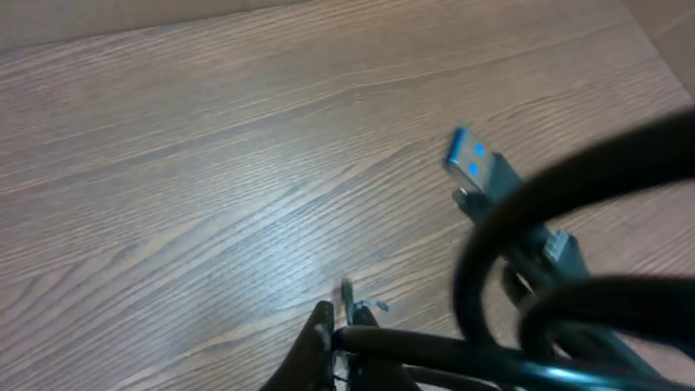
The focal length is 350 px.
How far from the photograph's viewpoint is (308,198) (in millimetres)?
417

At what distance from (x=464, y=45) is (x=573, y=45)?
0.235m

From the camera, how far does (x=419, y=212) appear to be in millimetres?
448

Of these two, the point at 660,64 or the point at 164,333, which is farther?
the point at 660,64

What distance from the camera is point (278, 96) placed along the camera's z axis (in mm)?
450

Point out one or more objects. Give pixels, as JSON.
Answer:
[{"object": "blue-tongued USB plug", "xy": [478, 165]}]

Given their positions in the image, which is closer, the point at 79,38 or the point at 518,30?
the point at 79,38

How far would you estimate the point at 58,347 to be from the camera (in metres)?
0.315

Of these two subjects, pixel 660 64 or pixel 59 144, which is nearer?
pixel 59 144

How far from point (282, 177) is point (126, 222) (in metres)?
0.169

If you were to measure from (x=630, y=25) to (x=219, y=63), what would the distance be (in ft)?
2.566

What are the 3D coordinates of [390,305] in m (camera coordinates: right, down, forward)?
(0.048, 0.125, 0.401)

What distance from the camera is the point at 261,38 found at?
47.0 cm

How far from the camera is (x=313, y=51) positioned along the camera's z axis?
1.587 ft

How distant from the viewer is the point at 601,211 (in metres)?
0.524

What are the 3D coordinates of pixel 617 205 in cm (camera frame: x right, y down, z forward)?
(41.3, 1.5, 53.6)

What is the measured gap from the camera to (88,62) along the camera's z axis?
0.403 meters

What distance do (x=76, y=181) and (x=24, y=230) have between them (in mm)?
62
